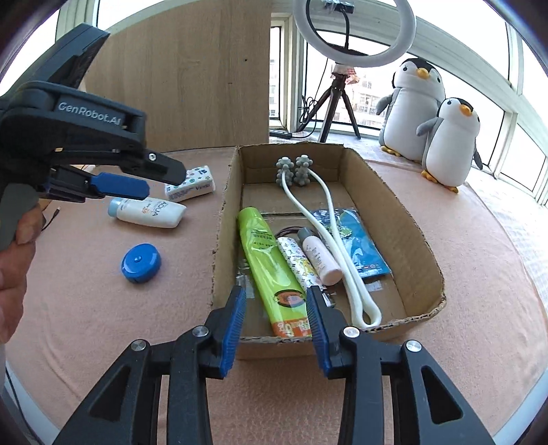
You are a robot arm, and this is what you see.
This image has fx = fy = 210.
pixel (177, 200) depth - 0.279m
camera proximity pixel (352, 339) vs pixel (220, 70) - pixel (352, 339)
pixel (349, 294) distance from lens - 0.169m
